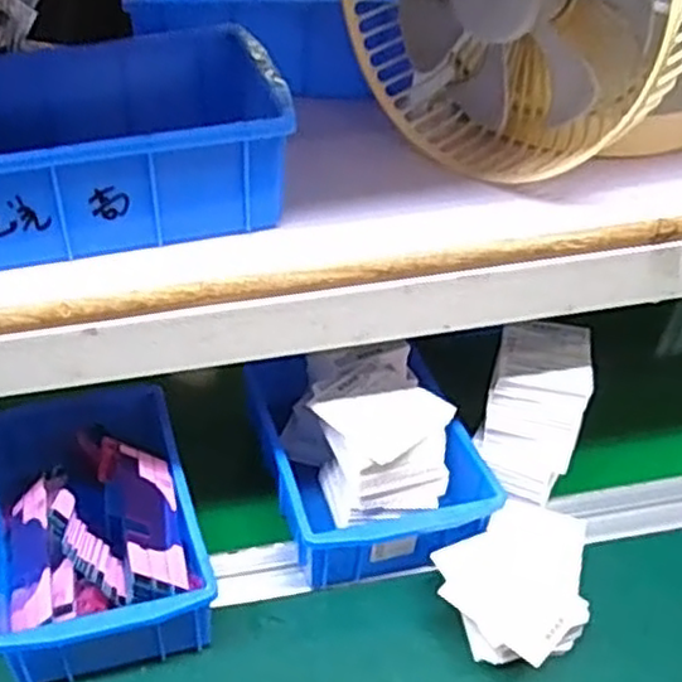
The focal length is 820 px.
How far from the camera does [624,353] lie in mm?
1069

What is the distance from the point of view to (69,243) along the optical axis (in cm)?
41.0

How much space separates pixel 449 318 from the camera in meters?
0.469

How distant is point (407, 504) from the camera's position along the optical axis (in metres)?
0.519

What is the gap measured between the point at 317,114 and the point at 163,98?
0.095 m

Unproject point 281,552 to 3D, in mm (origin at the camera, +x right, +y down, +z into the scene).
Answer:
(-42, 149, 562)

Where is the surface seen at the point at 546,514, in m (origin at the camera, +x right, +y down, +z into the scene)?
(0.132, 0.116, 0.551)

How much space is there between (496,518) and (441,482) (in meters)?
0.054

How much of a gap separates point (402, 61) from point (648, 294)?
7.80 inches

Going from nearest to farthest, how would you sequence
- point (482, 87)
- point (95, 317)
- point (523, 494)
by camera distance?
point (95, 317) → point (482, 87) → point (523, 494)

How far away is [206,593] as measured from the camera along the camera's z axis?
0.455 meters

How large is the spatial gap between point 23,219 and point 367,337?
7.53 inches

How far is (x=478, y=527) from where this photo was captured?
537 mm

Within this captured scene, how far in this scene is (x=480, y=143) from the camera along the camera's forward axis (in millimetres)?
514

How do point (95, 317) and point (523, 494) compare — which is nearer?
point (95, 317)

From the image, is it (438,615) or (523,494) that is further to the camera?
(523,494)

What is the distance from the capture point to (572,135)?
1.595ft

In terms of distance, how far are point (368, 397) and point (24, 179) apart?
23.9cm

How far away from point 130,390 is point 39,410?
6.7cm

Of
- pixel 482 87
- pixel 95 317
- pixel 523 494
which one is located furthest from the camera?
pixel 523 494

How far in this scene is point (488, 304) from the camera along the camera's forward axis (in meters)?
0.471

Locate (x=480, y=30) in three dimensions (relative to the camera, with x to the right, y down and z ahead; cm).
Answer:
(6.9, -15.8, 45.7)
